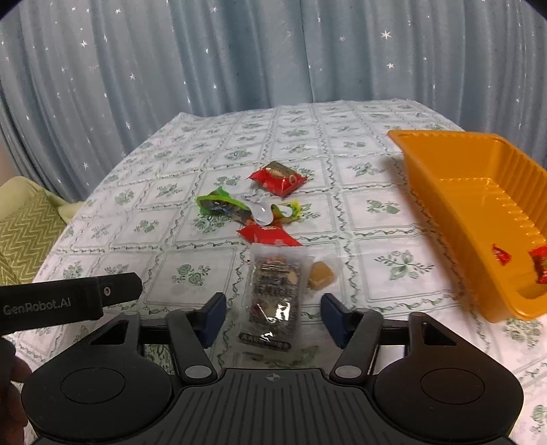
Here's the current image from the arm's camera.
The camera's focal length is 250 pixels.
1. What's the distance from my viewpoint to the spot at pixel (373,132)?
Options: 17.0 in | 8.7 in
17.0 in
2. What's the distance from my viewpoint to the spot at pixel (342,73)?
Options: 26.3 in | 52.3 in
26.3 in
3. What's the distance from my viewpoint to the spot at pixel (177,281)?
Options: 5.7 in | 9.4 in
9.4 in
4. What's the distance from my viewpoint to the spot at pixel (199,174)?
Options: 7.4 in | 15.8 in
15.8 in
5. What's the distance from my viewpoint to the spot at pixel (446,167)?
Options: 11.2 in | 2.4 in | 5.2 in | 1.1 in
11.2 in
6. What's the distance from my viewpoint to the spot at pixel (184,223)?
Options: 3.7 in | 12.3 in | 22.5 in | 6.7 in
12.3 in
